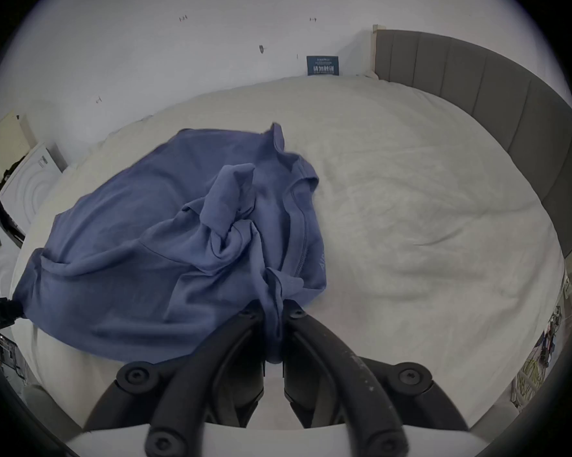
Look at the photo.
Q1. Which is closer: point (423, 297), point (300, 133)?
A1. point (423, 297)

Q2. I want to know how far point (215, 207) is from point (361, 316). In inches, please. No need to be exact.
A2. 6 in

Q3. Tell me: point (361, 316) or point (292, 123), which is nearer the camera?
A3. point (361, 316)

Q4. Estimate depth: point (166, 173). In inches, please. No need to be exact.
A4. 9 in

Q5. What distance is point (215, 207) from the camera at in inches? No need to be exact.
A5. 6 in

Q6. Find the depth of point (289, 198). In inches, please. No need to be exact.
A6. 7 in

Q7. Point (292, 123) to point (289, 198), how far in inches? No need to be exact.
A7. 8 in

